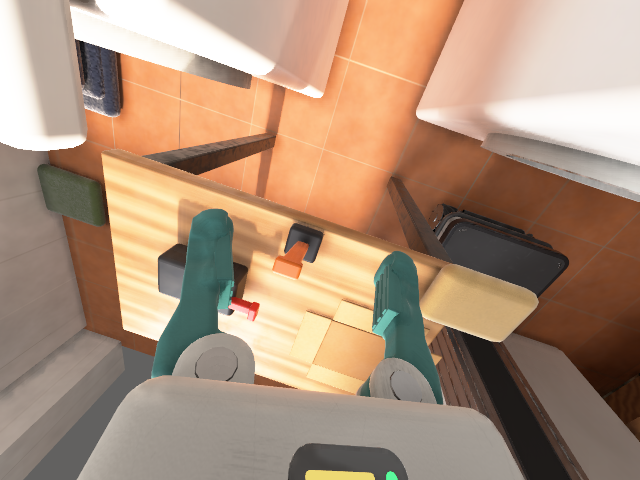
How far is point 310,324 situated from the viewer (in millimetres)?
454

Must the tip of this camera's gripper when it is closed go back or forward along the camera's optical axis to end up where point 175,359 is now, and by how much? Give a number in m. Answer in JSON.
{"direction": "back", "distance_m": 0.064}

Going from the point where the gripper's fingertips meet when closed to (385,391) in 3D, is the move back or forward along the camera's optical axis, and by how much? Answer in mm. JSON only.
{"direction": "back", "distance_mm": 58}

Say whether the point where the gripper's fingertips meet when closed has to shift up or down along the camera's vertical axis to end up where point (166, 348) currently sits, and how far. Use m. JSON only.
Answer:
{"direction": "down", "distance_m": 0.022}

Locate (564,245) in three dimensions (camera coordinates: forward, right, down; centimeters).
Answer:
(101.5, 100.6, 2.3)

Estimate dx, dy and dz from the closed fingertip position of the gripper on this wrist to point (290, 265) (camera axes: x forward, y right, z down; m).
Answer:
(0.104, -0.022, 0.019)

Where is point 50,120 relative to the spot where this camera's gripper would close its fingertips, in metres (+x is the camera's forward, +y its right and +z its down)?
(0.036, -0.169, -0.081)

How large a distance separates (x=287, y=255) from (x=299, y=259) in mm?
13

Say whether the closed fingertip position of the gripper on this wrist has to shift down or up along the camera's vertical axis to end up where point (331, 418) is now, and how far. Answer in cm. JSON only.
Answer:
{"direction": "down", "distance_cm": 2.7}

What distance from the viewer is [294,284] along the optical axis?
1.384 feet

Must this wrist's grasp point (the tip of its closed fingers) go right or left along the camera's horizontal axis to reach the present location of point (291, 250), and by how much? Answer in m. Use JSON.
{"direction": "left", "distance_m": 0.027}

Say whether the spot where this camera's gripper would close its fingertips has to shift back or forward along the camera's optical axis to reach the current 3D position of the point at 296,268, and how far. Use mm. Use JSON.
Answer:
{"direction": "forward", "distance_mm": 105}

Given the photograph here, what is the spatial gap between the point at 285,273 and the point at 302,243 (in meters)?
0.12

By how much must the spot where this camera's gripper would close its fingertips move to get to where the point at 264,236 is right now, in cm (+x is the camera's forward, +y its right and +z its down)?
(26.5, -8.2, -1.0)

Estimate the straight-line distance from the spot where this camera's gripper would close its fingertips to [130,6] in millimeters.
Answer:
199

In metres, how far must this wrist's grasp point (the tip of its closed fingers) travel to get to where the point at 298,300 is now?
0.33

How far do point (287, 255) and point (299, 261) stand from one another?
0.046 feet

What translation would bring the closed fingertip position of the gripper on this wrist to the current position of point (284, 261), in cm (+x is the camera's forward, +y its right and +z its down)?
(10.4, -2.8, 1.6)

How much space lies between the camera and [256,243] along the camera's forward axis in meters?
0.40

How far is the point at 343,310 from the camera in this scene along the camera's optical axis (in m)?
0.43
